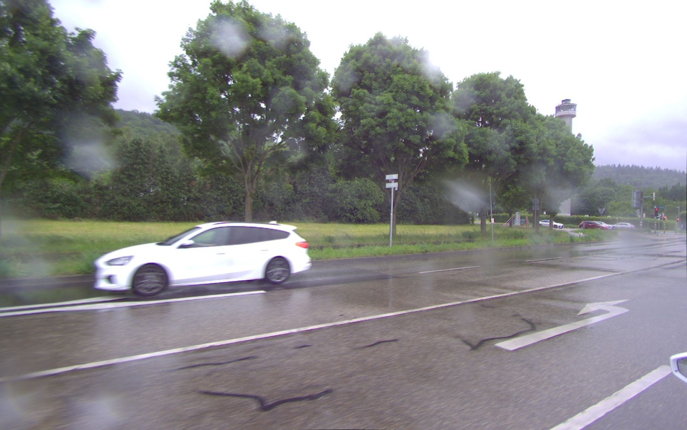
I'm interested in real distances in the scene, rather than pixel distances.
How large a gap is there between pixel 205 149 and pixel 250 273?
9.52 meters

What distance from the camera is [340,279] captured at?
30.7ft

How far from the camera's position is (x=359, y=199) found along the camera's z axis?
5534 cm

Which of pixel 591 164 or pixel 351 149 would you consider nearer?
pixel 351 149

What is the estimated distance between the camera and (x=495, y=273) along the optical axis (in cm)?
1005

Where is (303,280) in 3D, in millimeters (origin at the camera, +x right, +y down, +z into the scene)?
(-1071, 1509, 8791)

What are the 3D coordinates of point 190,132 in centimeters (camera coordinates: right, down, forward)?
(-659, -345, 1489)

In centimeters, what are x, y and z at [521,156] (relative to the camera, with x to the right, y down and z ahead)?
(1200, -402, 2413)

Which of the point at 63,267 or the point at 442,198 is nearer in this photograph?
the point at 63,267

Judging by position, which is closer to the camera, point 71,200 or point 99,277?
point 99,277

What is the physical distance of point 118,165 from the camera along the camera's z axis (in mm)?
39494

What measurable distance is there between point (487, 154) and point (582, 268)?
44.5ft

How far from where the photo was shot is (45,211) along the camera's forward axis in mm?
34735

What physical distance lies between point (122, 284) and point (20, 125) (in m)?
8.48

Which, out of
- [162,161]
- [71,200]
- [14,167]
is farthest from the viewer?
[162,161]

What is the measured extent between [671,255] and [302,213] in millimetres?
41542

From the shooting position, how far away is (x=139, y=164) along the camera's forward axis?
134ft

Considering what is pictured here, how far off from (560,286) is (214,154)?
50.6 feet

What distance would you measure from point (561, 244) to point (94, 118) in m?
27.0

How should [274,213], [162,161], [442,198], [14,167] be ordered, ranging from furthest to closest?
[442,198]
[274,213]
[162,161]
[14,167]

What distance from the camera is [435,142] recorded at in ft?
67.2

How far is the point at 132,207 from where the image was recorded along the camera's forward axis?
3934 cm

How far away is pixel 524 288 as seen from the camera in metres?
7.90
